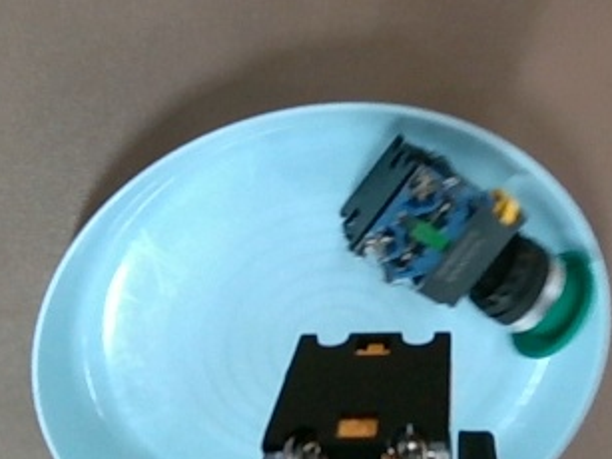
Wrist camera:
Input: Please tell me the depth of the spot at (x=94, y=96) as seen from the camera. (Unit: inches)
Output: About 9.1 inches.
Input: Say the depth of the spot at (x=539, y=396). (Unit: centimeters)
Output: Somewhere near 28.4 centimeters.
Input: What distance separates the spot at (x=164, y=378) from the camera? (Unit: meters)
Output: It's 0.272 meters away.
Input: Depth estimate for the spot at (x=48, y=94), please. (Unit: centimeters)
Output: 23.1 centimeters.
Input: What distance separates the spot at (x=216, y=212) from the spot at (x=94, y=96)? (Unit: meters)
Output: Estimated: 0.048 meters.
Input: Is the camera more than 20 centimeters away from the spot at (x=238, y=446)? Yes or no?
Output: yes
